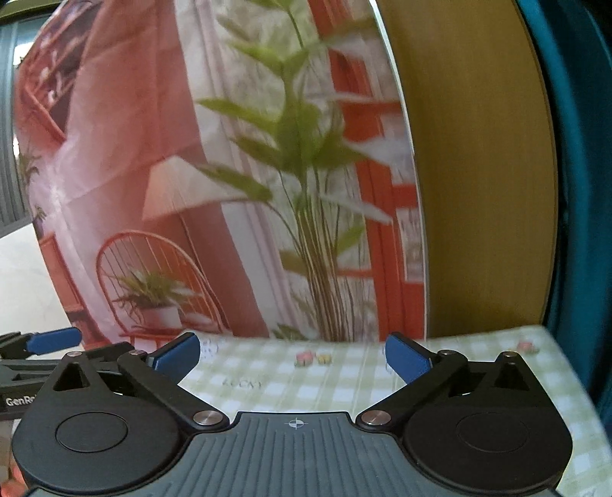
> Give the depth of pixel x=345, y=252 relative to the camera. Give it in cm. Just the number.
56.7
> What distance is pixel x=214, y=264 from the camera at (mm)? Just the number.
666
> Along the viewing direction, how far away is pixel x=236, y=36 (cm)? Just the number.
41.6
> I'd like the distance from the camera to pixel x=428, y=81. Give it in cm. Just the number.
40.7
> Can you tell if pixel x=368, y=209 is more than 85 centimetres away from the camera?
no
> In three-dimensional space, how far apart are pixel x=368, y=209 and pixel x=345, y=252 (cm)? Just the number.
10.1
